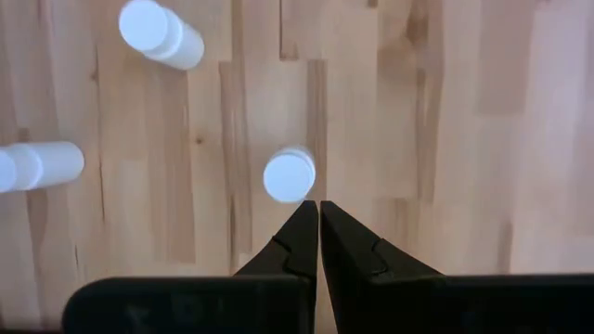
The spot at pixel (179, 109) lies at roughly 289 mm from the camera.
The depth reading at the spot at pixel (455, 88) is 270 mm.
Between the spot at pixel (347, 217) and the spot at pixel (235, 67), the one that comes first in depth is the spot at pixel (347, 217).
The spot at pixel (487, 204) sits 281 mm from the camera.
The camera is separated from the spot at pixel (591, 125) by 265 mm.
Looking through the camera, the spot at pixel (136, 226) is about 308 mm away.
